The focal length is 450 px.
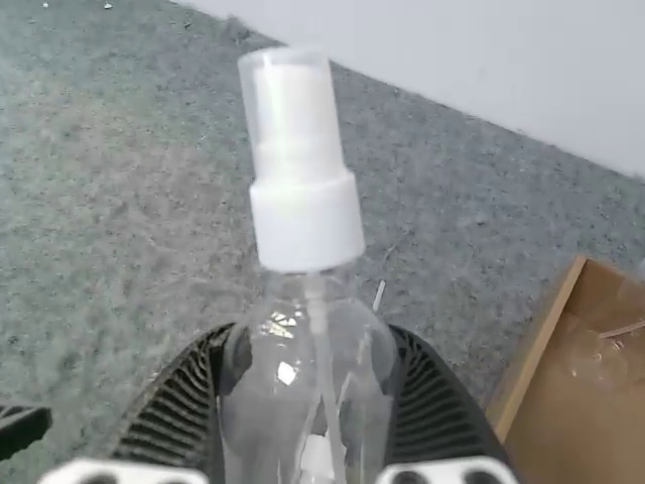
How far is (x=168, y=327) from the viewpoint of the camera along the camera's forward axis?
28.6 cm

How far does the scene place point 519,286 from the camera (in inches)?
12.24

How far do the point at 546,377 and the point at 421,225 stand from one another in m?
0.131

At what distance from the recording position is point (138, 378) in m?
0.266

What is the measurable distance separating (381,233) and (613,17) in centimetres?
21.6

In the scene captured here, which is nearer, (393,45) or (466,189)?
(466,189)

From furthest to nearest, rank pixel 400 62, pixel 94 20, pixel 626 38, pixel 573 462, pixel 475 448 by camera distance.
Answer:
pixel 94 20, pixel 400 62, pixel 626 38, pixel 573 462, pixel 475 448

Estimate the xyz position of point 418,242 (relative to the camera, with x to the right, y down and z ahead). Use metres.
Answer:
(0.063, 0.000, 0.331)

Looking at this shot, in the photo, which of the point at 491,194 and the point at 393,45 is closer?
the point at 491,194

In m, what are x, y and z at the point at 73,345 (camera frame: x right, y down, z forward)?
(-0.158, 0.062, 0.277)

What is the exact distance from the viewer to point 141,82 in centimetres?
43.6

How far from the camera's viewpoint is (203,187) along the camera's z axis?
14.05 inches

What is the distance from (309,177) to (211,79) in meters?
0.404

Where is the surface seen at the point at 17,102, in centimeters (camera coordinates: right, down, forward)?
(-28.9, -12.9, 41.7)

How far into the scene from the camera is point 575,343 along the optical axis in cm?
28.4

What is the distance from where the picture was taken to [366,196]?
35.6cm

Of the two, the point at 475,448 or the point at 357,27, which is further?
the point at 357,27

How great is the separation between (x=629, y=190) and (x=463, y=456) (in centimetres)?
37.3

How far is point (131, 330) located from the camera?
284 mm

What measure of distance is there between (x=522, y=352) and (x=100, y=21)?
0.532m

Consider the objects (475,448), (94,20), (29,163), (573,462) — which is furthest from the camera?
(94,20)

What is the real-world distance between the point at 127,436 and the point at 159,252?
0.851 feet

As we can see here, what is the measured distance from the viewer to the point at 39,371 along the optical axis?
267mm
